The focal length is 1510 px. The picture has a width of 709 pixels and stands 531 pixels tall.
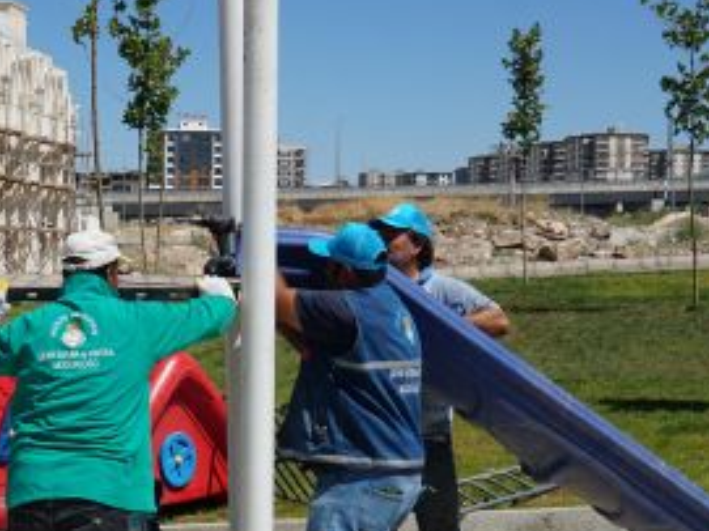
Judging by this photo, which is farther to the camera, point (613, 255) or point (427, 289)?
point (613, 255)

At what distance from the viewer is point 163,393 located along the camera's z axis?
29.9 feet

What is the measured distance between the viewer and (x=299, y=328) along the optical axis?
18.2 feet

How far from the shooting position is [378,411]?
5.46 meters

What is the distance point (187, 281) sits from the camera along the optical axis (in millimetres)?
6010

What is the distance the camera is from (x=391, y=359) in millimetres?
5500

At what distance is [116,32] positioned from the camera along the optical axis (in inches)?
1017

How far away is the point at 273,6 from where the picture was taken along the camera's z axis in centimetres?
556

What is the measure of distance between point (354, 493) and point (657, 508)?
4.87 ft

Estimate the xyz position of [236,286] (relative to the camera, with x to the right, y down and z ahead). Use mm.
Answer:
(-461, 82, 5944)

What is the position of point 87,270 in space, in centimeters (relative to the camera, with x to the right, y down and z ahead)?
(-89, 2, 499)

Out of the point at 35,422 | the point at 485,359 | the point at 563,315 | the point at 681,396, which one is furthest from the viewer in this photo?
the point at 563,315

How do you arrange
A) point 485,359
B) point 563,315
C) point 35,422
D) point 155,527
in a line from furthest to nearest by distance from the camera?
point 563,315 > point 155,527 > point 485,359 > point 35,422

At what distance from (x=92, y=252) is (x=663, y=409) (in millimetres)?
9319

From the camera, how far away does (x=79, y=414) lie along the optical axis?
15.8 ft

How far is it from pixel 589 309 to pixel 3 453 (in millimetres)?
18906

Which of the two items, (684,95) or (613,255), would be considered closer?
(684,95)

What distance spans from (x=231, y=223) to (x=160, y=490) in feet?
11.2

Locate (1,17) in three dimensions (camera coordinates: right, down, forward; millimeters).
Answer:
(-15698, -11115, 66458)

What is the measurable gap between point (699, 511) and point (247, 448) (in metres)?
1.90

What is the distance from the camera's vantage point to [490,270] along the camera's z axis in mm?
47367

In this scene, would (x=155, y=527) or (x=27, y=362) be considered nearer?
(x=27, y=362)

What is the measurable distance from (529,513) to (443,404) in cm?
274
